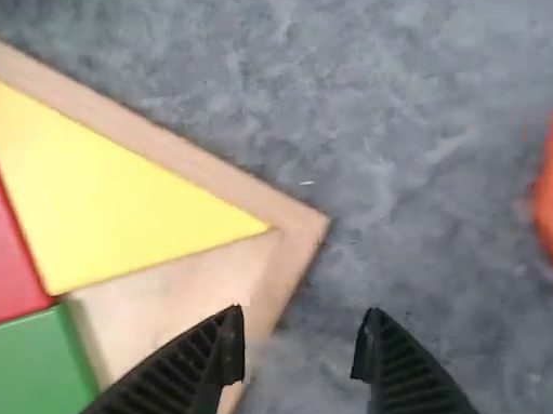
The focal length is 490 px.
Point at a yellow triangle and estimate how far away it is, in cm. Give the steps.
Location: (102, 213)
Endpoints: (43, 282), (116, 145)
Size in the image = √((116 - 43)² + (282 - 145)²) = 155 px
Real size ≈ 4.7 cm
Distance from the camera = focal length × real size / size in the image = 490 × 4.7 / 155 = 14.9 cm
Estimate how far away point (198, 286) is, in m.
0.158
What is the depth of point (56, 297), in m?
0.155
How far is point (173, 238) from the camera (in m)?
0.153
